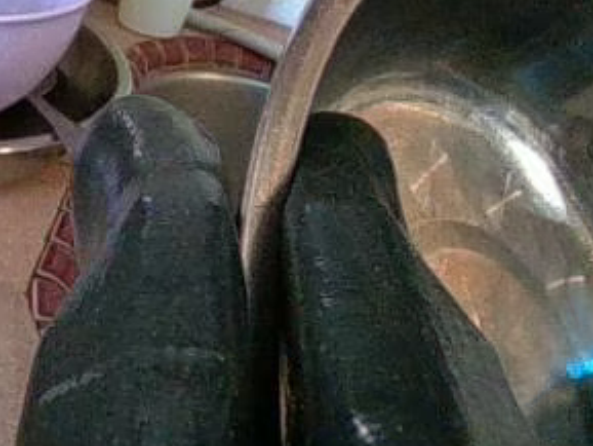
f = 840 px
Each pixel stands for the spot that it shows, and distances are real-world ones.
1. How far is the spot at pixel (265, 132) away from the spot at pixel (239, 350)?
Somewhere around 3.3 cm.
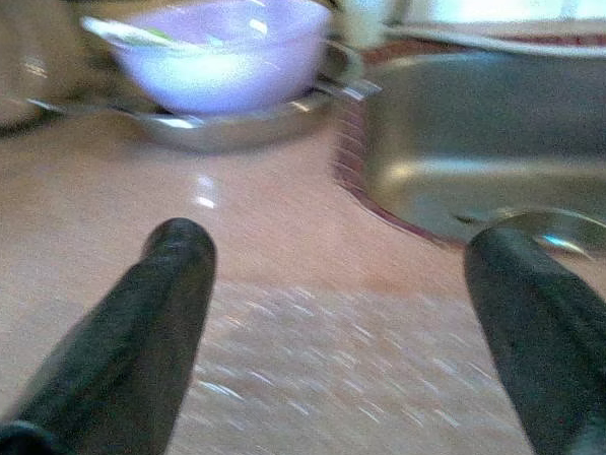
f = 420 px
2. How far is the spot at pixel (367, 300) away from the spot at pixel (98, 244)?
Somewhere around 13.0 cm.
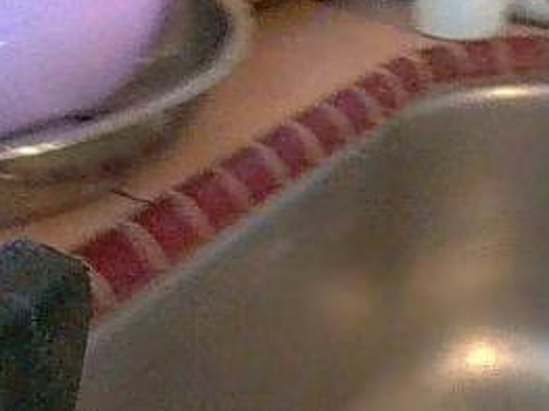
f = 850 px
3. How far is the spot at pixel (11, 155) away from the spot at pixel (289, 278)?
Somewhere around 10.6 cm.
